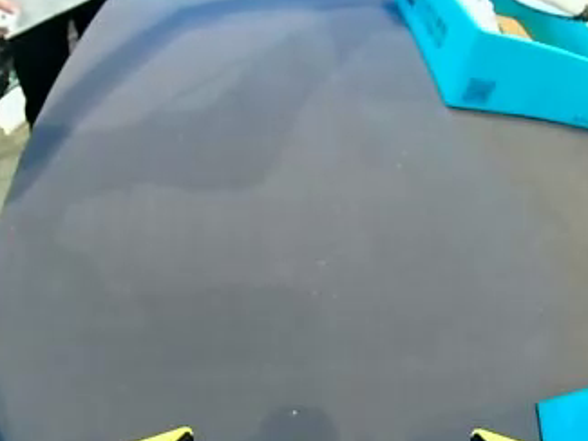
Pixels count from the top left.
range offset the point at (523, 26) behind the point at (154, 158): 20.1 cm
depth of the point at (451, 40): 46.8 cm
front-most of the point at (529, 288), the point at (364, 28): The point at (529, 288)
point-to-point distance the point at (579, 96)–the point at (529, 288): 34.5 cm
